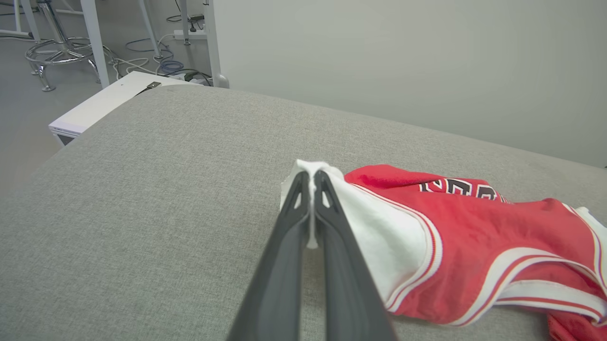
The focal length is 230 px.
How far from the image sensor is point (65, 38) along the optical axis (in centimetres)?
93.4

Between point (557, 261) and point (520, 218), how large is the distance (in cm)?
4.4

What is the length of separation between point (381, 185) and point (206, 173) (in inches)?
7.77

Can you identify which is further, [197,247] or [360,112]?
[360,112]

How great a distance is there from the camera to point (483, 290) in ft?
0.559

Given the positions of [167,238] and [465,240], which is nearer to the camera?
[465,240]

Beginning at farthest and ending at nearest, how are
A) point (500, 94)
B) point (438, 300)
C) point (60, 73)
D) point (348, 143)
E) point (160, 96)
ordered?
1. point (60, 73)
2. point (500, 94)
3. point (160, 96)
4. point (348, 143)
5. point (438, 300)

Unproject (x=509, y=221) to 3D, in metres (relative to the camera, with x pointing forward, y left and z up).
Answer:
(0.210, -0.195, -0.056)

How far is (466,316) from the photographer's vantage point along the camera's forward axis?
0.544 feet

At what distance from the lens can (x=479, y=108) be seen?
1.891ft

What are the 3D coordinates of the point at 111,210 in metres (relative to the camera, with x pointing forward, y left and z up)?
(0.224, 0.189, -0.048)

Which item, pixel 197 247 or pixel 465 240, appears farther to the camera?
pixel 197 247

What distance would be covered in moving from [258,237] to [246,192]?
5.4cm

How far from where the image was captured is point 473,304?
16.6 cm

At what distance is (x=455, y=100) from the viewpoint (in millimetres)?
576

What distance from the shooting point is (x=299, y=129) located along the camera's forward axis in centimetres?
34.7

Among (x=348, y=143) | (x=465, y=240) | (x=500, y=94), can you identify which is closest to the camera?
(x=465, y=240)

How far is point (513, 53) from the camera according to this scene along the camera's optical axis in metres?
0.479

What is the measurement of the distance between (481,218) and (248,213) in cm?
22.1

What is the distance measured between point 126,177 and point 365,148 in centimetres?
29.9

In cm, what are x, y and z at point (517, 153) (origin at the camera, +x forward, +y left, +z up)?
(40.4, -38.9, 1.5)

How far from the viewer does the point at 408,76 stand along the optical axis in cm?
56.6

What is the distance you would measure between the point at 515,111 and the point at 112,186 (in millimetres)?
817
